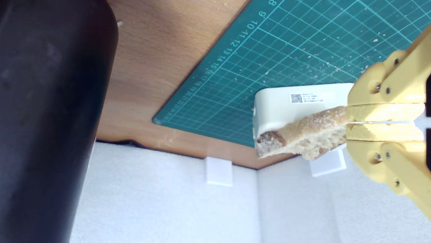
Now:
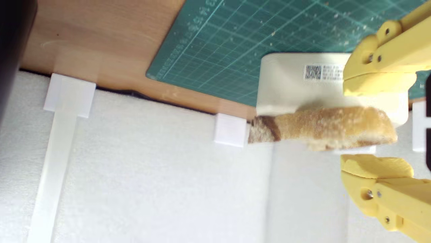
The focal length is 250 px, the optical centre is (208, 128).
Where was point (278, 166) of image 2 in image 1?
[265, 201]
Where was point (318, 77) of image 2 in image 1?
[300, 101]
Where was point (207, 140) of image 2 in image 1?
[200, 182]
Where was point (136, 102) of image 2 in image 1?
[134, 151]
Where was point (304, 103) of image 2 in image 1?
[295, 118]
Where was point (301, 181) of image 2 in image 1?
[289, 209]
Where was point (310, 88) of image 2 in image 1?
[297, 108]
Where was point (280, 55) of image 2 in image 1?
[271, 89]
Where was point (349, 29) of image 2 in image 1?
[317, 66]
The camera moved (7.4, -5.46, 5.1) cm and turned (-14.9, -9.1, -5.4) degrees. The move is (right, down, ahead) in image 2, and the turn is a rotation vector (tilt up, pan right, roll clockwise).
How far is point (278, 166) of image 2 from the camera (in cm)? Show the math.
Same point in image 1: (265, 201)
Lens distortion: small
With the camera's turn undone = (265, 201) rotated by (14.9, 9.1, 5.4) degrees = (301, 143)
Parallax in x = 301 - 278 = 23 px
Pixels from centre = 301 - 208 = 93 px
Depth = (focal length * move right - pixels from centre * move ahead) / parallax = (250 * 7.4 - 93 * 5.1) / 23 = (1850 - 474.3) / 23 = 1375.7 / 23 = 59.8 cm
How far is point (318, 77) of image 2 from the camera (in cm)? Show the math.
Same point in image 1: (300, 101)
Lens distortion: small
With the camera's turn undone = (300, 101) rotated by (14.9, 9.1, 5.4) degrees = (362, 39)
Parallax in x = 362 - 318 = 44 px
Pixels from centre = 362 - 208 = 154 px
Depth = (focal length * move right - pixels from centre * move ahead) / parallax = (250 * 7.4 - 154 * 5.1) / 44 = (1850 - 785.4) / 44 = 1064.6 / 44 = 24.2 cm
